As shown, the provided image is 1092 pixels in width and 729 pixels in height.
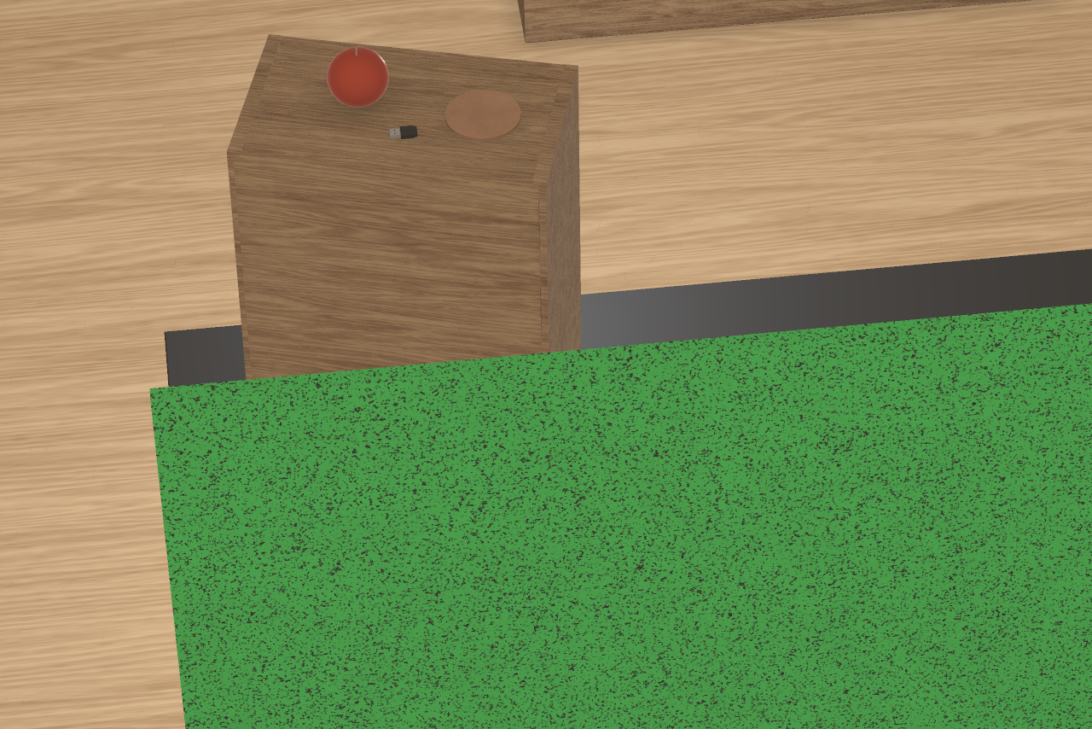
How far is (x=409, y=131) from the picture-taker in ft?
16.10

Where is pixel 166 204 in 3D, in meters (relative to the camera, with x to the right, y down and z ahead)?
(-0.601, -0.254, 6.762)

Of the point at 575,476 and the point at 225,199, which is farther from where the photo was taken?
the point at 225,199

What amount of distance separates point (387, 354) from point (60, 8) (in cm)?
223.5

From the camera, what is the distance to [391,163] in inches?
192.04

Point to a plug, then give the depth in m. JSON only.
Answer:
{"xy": [403, 132], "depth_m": 4.906}

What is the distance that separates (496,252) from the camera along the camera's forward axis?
16.153 feet

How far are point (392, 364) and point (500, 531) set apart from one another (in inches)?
11.60

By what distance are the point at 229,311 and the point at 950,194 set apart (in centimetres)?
115.9

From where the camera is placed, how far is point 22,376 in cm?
647.4

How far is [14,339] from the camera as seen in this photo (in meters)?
6.54

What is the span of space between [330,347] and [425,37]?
2052mm

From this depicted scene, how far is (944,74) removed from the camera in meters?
6.97

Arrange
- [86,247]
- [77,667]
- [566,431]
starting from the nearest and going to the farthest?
[566,431] → [77,667] → [86,247]

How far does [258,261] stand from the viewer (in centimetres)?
500.0

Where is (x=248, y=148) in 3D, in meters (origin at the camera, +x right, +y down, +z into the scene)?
(-0.342, -0.249, 4.901)

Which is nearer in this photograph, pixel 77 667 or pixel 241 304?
pixel 241 304

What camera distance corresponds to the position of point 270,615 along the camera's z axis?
4.95m
